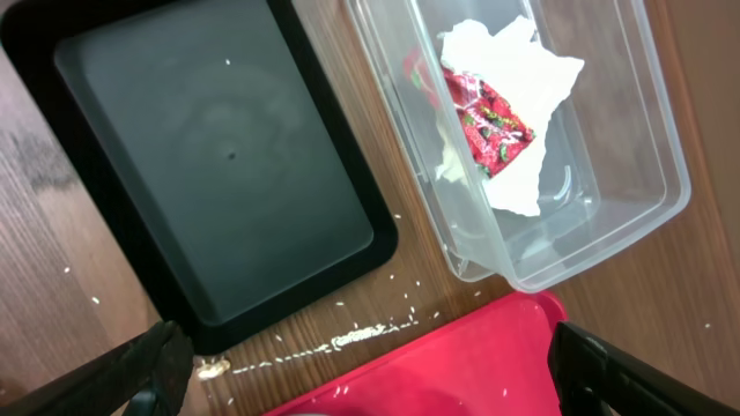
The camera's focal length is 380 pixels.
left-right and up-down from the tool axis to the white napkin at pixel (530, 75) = 14 cm right, then 3 cm up.
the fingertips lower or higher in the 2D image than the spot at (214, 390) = Higher.
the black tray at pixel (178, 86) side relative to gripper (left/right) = Left.
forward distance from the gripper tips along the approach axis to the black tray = 24 cm.
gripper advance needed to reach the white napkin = 29 cm.
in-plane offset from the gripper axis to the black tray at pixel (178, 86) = 15 cm left, then 3 cm up.
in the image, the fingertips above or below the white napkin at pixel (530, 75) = Below.
